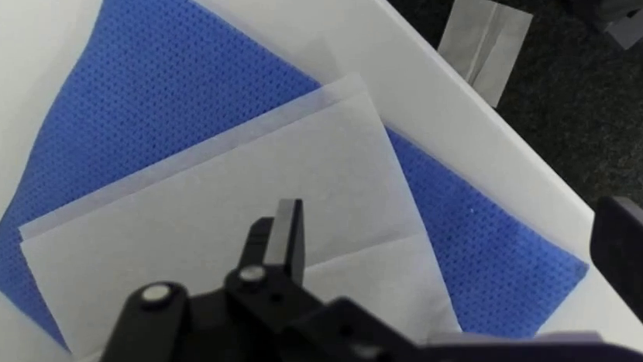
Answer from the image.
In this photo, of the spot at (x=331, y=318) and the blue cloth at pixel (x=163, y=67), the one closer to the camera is the spot at (x=331, y=318).
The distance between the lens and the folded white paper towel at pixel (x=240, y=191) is 25.4cm.
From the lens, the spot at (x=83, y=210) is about 27.4cm away.
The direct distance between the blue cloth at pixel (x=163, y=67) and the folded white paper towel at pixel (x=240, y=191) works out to 6.9cm.
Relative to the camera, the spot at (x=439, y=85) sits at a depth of 23.1cm.
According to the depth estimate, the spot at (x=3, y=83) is 28.1cm from the camera.
